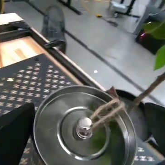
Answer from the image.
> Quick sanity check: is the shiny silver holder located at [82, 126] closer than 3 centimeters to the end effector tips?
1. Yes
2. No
1
